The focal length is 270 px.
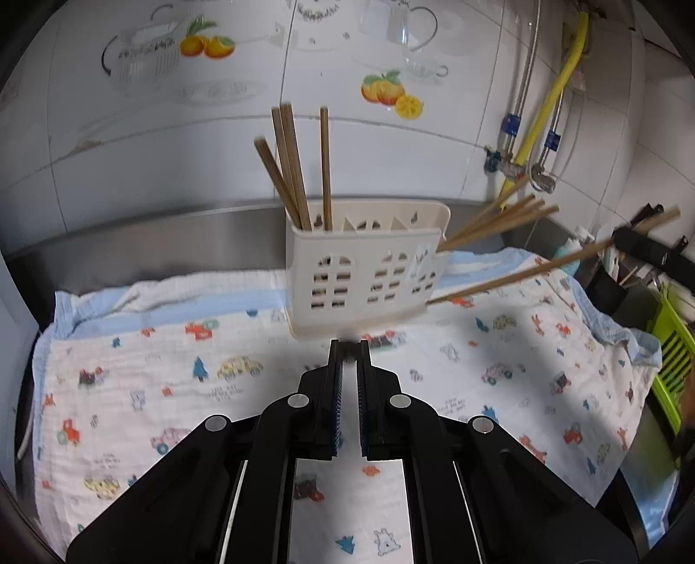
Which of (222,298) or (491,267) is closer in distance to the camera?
(222,298)

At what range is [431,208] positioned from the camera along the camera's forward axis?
0.321m

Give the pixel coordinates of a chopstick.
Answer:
(347, 348)

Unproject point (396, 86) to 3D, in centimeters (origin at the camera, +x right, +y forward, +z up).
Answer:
(6.1, 28.6, 26.1)

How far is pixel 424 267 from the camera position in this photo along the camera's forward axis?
297mm

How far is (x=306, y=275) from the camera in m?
0.246

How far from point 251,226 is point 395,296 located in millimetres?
197

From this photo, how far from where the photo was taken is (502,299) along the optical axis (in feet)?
1.382

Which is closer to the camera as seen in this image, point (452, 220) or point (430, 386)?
point (430, 386)

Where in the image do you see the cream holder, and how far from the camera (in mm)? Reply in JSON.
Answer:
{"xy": [365, 277], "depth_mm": 268}

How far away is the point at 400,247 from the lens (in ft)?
0.837

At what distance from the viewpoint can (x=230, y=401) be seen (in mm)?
225

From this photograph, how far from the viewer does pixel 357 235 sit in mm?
228

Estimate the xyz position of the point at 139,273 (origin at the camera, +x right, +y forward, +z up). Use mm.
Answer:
(-287, 280, 10)

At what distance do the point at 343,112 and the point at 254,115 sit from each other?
11.1cm

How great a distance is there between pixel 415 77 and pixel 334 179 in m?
0.192

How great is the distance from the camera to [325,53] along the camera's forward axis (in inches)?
9.05

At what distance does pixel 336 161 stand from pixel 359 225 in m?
0.107

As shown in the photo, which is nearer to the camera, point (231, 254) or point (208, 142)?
point (208, 142)
